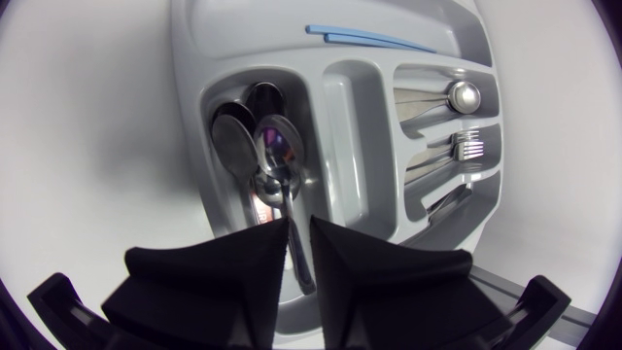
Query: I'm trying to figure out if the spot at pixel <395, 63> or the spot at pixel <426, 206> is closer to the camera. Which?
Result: spot at pixel <395, 63>
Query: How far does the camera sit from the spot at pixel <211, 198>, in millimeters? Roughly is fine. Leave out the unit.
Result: 110
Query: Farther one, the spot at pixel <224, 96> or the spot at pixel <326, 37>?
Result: spot at pixel <326, 37>
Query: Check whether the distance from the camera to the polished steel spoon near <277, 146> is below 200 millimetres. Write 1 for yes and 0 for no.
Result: 1
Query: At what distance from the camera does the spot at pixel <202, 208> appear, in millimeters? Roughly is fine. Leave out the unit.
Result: 136
